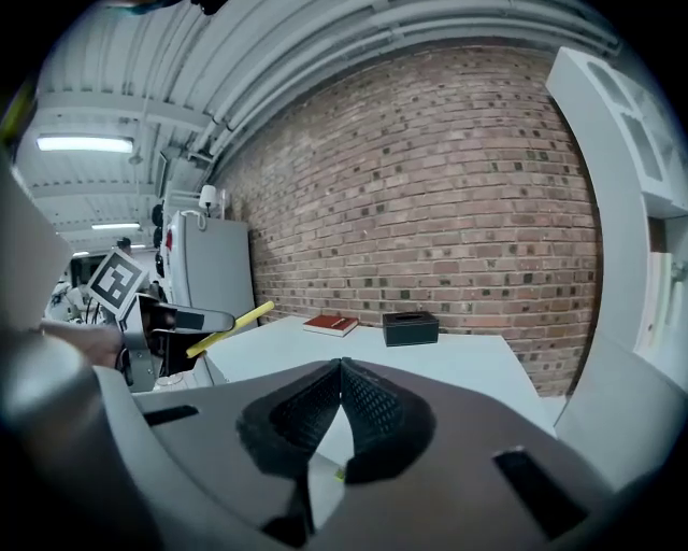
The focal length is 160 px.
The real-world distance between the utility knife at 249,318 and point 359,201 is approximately 0.732 m.
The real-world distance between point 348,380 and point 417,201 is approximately 0.738 m.
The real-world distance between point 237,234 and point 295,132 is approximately 0.877 m.
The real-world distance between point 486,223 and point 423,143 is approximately 0.451 m.
